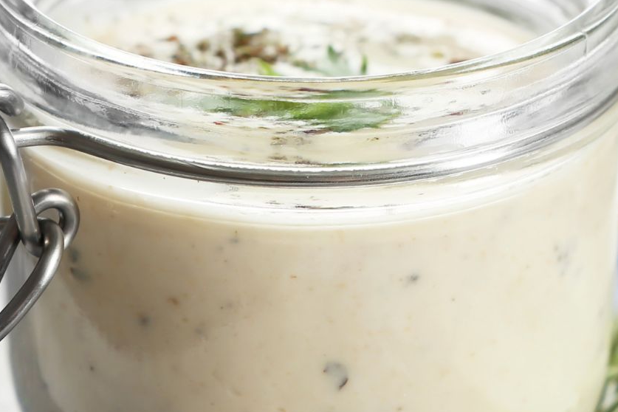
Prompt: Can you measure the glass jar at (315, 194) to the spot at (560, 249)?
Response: roughly 0.036 m

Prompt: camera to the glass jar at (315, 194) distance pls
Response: It's 0.344 m away.

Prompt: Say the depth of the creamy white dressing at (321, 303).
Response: Approximately 0.344 m.

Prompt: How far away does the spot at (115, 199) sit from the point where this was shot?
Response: Estimated at 0.347 m.

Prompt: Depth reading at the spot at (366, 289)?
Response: I'd estimate 0.344 m.

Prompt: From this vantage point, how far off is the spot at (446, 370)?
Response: Close to 0.351 m.

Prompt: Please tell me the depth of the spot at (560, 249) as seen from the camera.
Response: Somewhere near 0.357 m.

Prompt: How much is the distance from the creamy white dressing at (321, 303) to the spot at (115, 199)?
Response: About 0.030 m.

